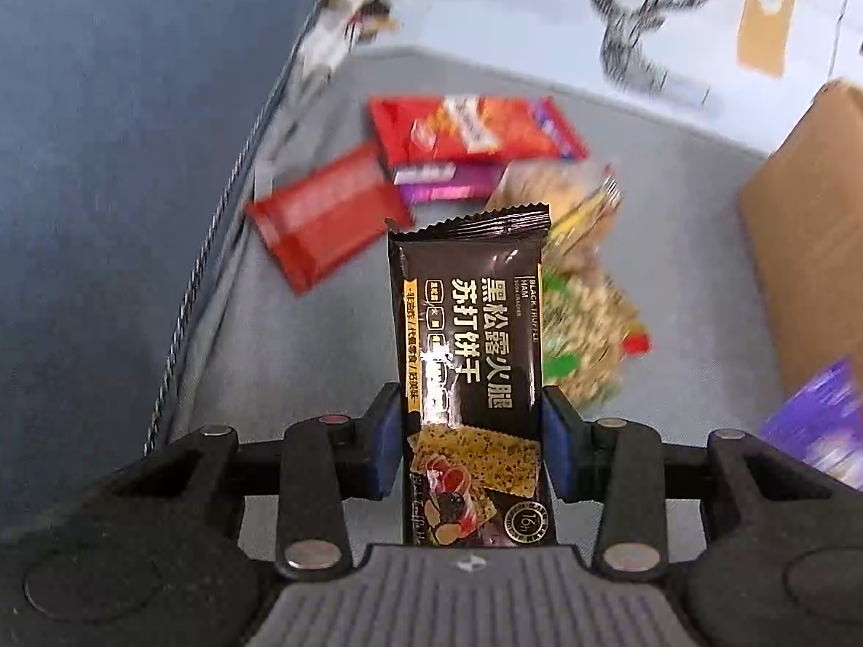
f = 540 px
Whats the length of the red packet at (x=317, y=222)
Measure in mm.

close to 75 mm

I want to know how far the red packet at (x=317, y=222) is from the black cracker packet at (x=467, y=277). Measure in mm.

Best guess: 150 mm.

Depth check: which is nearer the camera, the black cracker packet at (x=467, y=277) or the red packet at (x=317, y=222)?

The black cracker packet is nearer.

